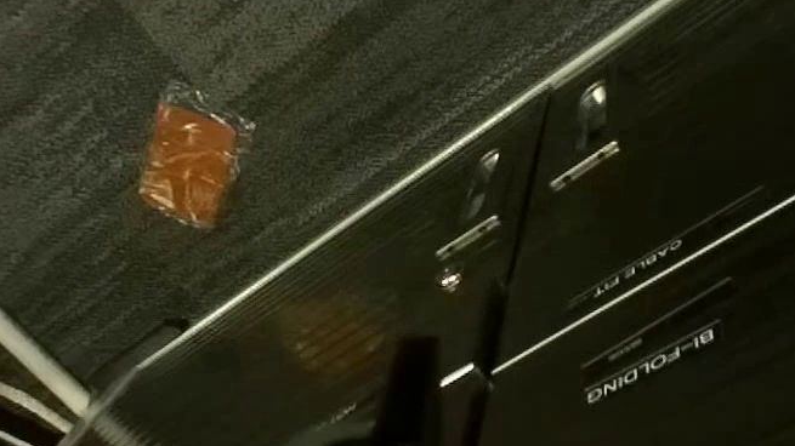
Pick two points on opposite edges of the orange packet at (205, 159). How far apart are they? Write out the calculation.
Physical size ~ 12.1 cm
Opposite edges: (147, 141), (240, 170)
Apparent size = sqrt((240 - 147)**2 + (170 - 141)**2) = 97 px
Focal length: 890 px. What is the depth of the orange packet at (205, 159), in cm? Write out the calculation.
Distance = focal length * physical size / apparent size = 890 * 12.1 / 97 = 111.0 cm
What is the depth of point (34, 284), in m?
1.235
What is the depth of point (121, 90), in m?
1.095
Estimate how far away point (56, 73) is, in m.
1.093
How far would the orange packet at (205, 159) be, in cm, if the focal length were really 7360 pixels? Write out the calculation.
Distance = focal length * physical size / apparent size = 7360 * 12.1 / 97 = 918.1 cm
